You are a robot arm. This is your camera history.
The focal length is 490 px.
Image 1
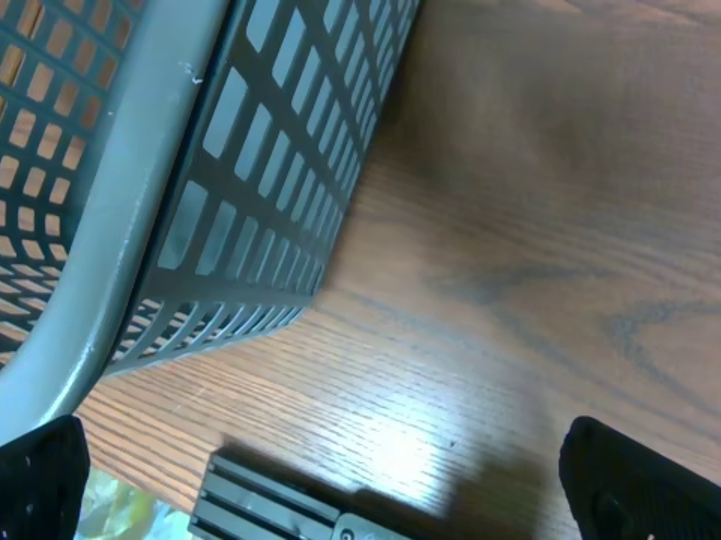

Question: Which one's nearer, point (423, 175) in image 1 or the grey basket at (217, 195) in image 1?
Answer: The grey basket at (217, 195) in image 1

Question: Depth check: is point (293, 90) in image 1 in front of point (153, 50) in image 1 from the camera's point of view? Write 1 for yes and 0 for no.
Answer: 0

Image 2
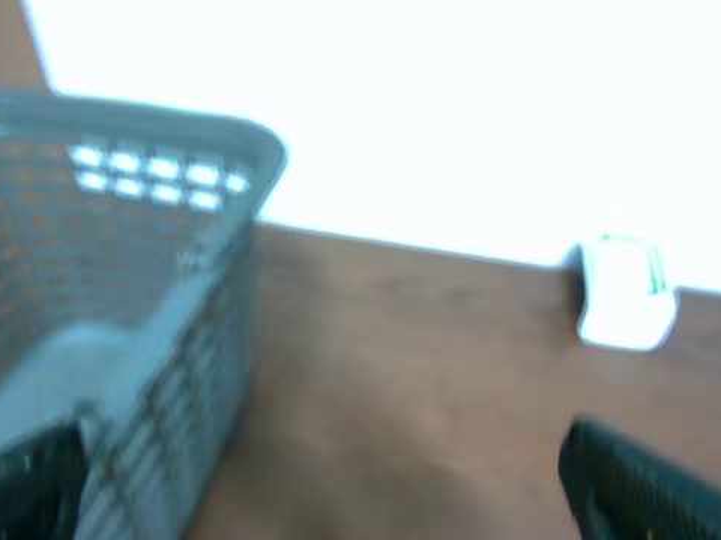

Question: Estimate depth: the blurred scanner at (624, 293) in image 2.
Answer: 56.1 centimetres

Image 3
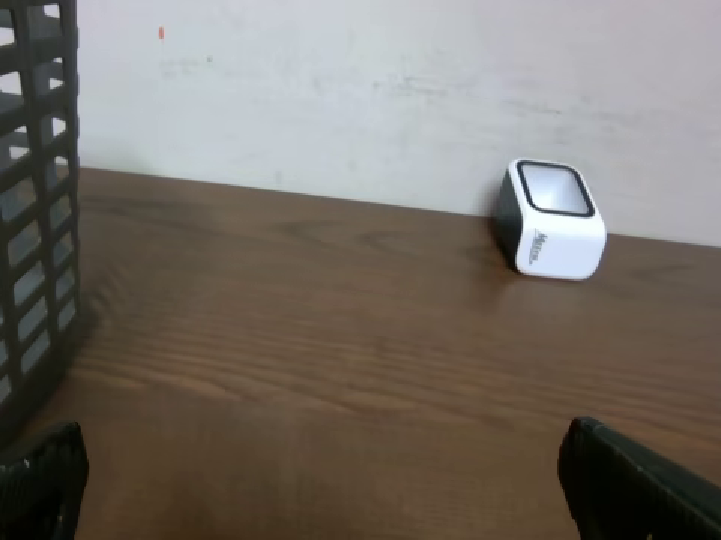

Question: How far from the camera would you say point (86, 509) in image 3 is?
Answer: 22.4 centimetres

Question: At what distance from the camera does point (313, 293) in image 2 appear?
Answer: 62.1 centimetres

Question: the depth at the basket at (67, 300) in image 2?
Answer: 48.7 centimetres

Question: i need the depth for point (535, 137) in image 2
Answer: 59.5 centimetres

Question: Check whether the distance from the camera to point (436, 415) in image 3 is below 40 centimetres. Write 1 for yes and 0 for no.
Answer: 1

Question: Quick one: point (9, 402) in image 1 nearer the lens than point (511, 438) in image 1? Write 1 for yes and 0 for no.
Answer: 1

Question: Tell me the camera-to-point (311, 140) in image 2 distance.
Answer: 63.1 centimetres

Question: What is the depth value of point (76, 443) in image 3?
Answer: 8.9 centimetres

